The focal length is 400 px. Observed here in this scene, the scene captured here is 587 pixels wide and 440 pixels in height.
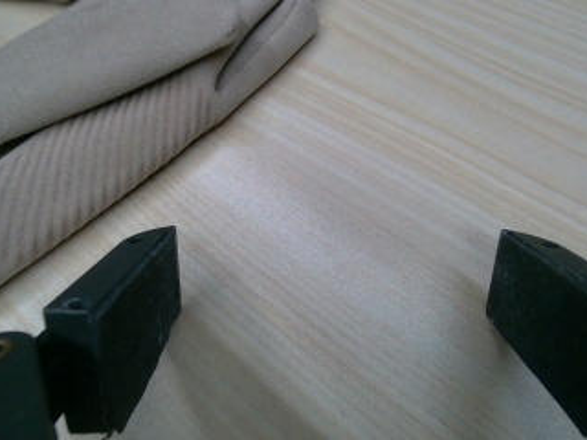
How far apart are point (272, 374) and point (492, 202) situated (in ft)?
0.266

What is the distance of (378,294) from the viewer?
0.107 m

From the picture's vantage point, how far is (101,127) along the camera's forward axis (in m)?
0.120

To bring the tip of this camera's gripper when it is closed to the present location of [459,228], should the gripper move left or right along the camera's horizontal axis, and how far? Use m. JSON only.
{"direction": "right", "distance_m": 0.039}

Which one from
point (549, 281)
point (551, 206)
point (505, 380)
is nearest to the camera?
point (549, 281)

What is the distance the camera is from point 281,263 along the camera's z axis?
111 millimetres

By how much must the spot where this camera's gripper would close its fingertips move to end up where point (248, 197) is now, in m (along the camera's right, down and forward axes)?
(-0.023, -0.013, 0.008)

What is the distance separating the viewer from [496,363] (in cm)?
9.9

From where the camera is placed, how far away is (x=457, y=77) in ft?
0.472

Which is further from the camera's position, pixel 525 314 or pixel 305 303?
pixel 305 303

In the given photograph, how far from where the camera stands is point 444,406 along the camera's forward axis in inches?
3.72

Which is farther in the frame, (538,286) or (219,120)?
(219,120)

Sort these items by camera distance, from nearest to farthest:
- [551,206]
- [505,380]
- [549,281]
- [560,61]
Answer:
[549,281] < [505,380] < [551,206] < [560,61]

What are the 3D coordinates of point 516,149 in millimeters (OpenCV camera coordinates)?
(72, -23, 128)

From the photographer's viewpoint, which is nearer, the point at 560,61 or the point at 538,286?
the point at 538,286

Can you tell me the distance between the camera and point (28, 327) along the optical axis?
3.98 inches

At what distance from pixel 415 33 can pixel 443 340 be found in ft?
0.383

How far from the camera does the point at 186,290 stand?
4.28 inches

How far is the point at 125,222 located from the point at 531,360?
0.350ft

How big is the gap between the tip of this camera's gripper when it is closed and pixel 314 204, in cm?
1.3

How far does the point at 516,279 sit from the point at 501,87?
9.1 cm

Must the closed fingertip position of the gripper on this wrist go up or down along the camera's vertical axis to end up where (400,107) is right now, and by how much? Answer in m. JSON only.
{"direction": "up", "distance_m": 0.045}

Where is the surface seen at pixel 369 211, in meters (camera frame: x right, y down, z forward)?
(0.023, -0.002, 0.118)

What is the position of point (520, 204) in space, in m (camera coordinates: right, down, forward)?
(0.068, -0.005, 0.119)

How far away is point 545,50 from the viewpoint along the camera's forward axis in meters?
0.149

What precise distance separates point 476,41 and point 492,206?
0.074 meters

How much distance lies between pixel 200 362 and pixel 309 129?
0.259 feet
